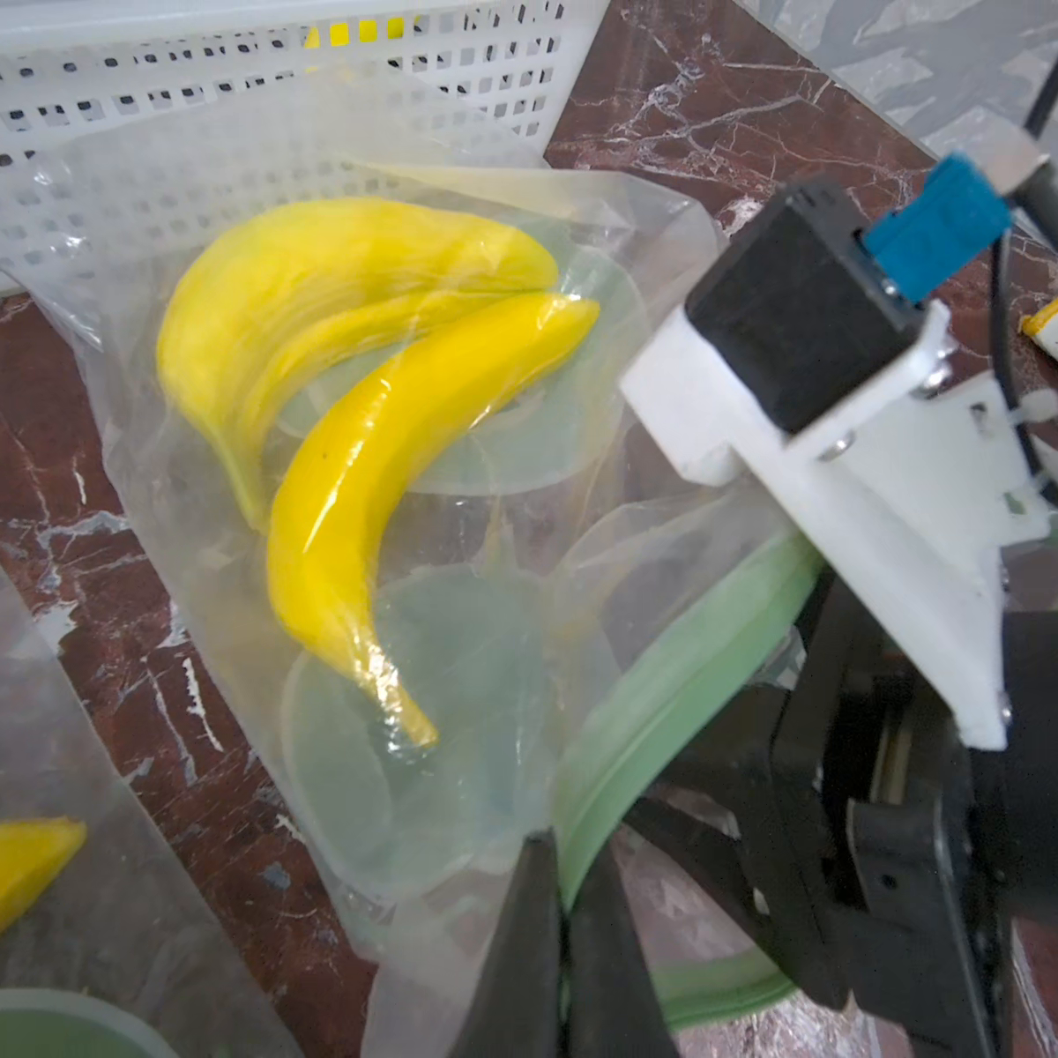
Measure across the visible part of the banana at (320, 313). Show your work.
True size ≈ 11.1 cm
Edges: (189, 420), (448, 210)
Size in the image = √((448 − 189)² + (420 − 210)²) = 333 px
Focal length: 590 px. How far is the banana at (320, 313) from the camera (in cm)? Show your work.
Depth = focal length × true size ÷ size in the image = 590 × 11.1 ÷ 333 = 19.7 cm
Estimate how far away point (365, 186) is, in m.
0.238
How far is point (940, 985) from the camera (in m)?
0.097
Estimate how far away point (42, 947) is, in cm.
15.4
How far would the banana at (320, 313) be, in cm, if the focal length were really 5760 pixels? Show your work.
Depth = focal length × true size ÷ size in the image = 5760 × 11.1 ÷ 333 = 192.0 cm
